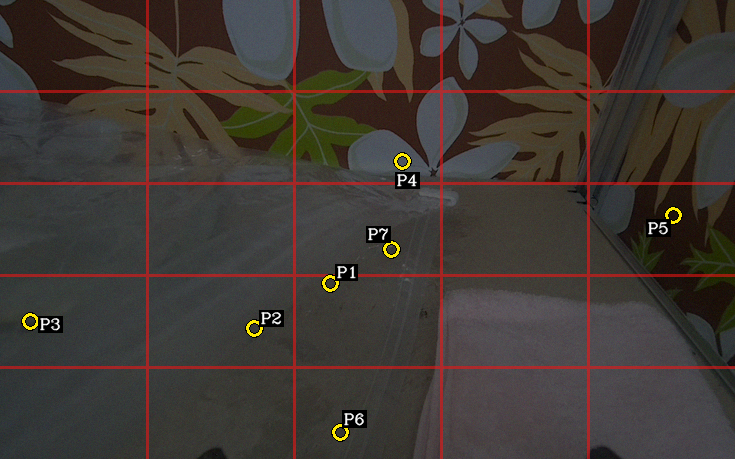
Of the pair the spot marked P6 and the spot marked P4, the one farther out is the spot marked P4.
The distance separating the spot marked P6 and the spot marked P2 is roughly 10cm.
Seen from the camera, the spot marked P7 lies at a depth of 34cm.
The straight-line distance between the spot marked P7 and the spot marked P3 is 25cm.
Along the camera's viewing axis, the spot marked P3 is 24cm out.
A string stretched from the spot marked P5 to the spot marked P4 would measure 32cm.
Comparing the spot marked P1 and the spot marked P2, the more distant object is the spot marked P1.
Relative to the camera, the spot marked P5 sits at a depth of 36cm.
